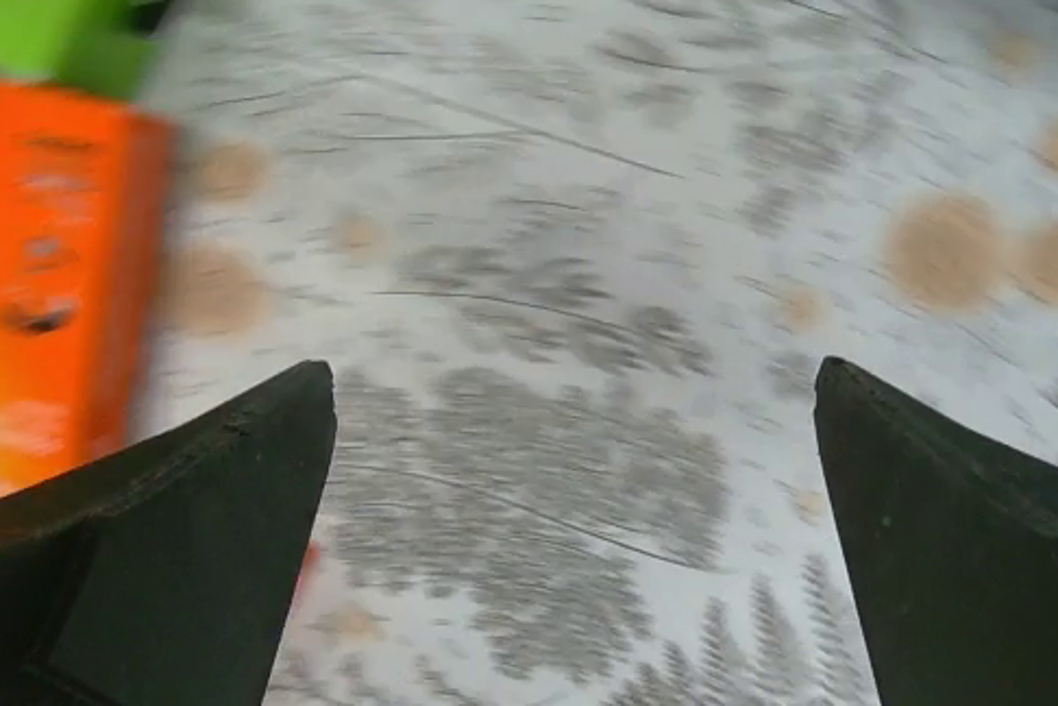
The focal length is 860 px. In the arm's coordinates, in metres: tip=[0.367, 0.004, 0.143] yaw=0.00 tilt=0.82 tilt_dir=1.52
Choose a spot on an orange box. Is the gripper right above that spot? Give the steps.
Orange box: at (22, 190)
Spot straight below the gripper: (555, 308)
Error right in the picture ≈ -0.141 m
Error up in the picture ≈ 0.036 m
Picture right, in the arm's axes = (cos(yaw), sin(yaw)) = (cos(0.00), sin(0.00)) = (1.000, 0.000)
Picture up, in the arm's axes = (-sin(yaw), cos(yaw)) = (0.000, 1.000)
Move = error right × picture right + error up × picture up = -0.141 × (1.000, 0.000) + 0.036 × (0.000, 1.000) = (-0.141, 0.036) m
Goal = tip + move = (0.367, 0.004) + (-0.141, 0.036) = (0.226, 0.040) m
Distance to move = √((-0.141)² + 0.036²) = 0.146 m
Lined up (within 0.02 m)? 0.146 ≥ 0.02, so no
